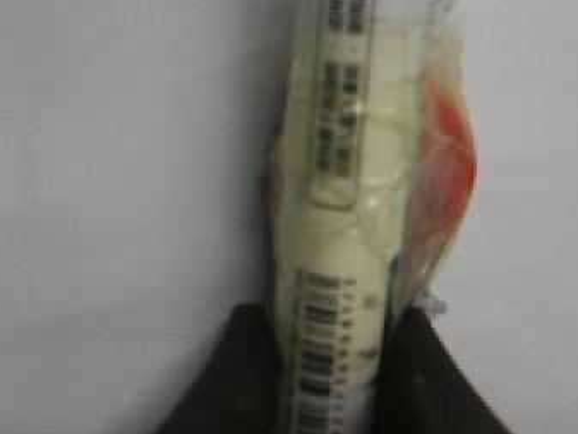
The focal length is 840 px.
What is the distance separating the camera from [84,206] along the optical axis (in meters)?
0.123

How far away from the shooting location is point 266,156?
0.120 m

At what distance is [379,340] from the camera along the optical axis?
107mm

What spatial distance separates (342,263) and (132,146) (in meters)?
0.038

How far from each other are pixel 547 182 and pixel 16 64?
0.258ft

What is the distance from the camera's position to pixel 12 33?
0.116 m

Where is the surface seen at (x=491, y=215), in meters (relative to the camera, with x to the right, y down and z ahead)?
(0.030, 0.000, 0.127)

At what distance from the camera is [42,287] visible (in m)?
0.125

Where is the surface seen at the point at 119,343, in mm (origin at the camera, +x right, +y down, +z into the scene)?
(-25, 18, 128)

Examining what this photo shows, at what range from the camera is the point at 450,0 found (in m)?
0.117

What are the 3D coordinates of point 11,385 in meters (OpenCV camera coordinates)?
(-0.040, 0.024, 0.129)

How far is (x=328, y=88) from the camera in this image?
9.5cm

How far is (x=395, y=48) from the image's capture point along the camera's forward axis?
3.69 inches

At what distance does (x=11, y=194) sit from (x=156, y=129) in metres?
0.022

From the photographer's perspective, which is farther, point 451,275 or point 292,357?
point 451,275

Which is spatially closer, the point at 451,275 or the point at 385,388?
the point at 385,388

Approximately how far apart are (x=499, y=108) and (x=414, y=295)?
3.1cm

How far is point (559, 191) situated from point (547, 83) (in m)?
0.017

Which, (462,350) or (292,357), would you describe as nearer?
(292,357)

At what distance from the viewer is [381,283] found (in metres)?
0.104

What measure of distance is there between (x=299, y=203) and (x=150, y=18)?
0.120 ft
